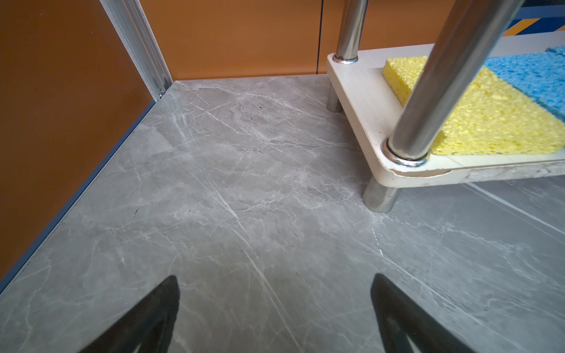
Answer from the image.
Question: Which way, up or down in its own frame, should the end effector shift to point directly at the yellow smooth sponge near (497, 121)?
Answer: up

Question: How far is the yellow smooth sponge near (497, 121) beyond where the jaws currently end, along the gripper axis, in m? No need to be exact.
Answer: 0.07

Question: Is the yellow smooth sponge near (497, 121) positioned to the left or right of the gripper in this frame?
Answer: right

